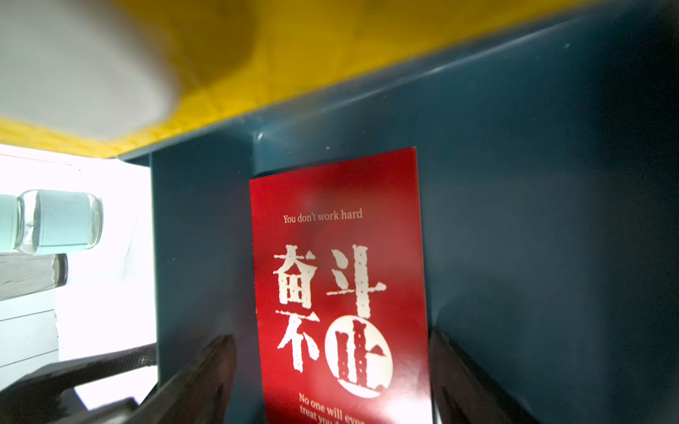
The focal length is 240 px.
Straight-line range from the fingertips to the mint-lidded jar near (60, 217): 409 mm.
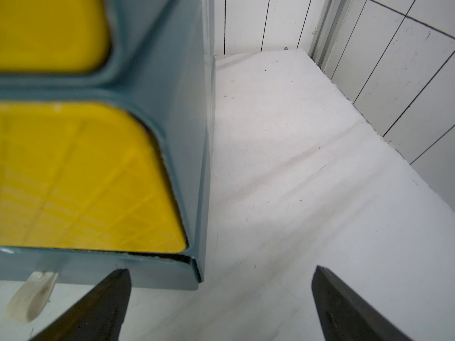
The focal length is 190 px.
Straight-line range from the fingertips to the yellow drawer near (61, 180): 78 mm.
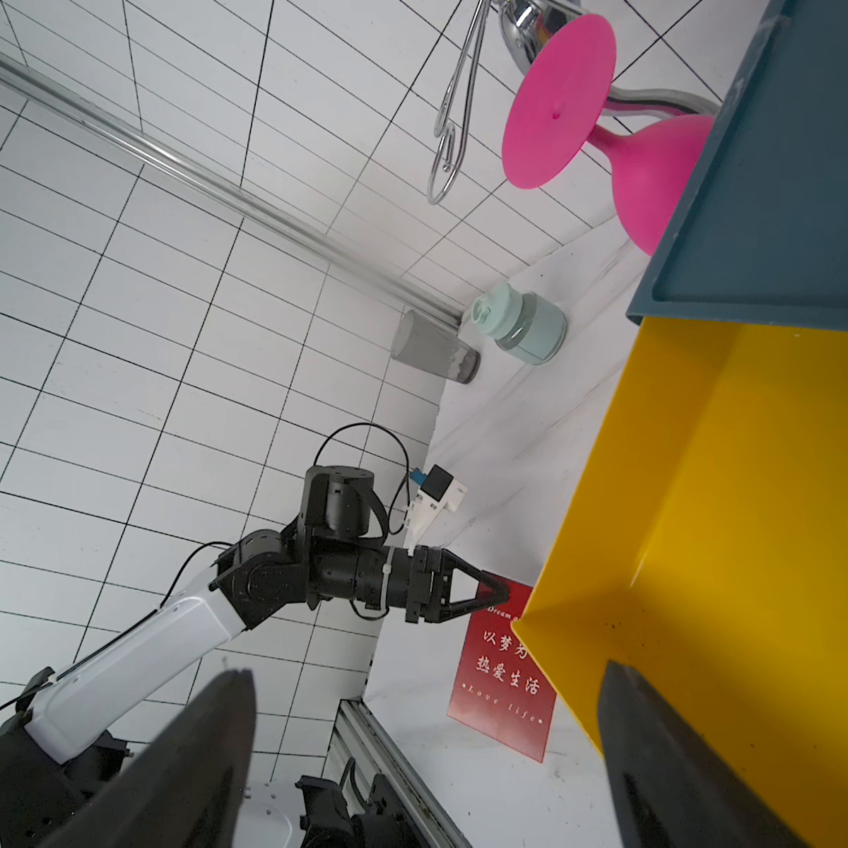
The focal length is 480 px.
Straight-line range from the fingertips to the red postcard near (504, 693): 443 mm.
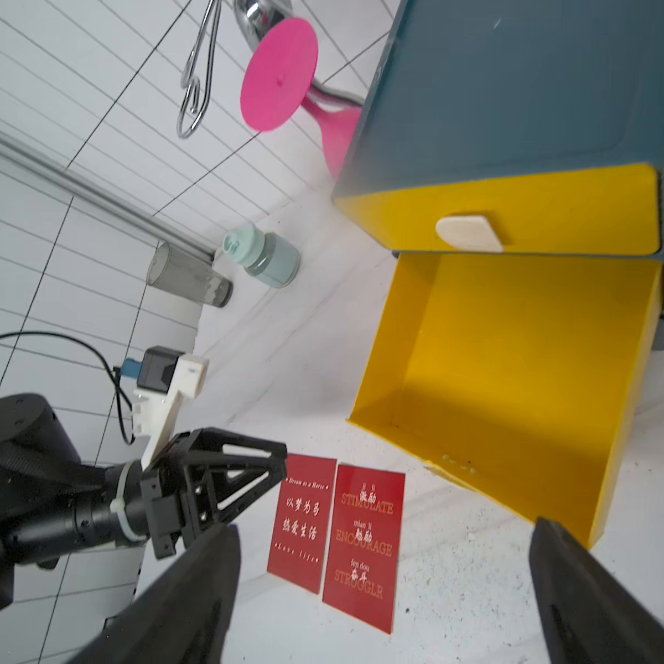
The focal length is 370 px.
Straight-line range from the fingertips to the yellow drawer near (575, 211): 164 mm.
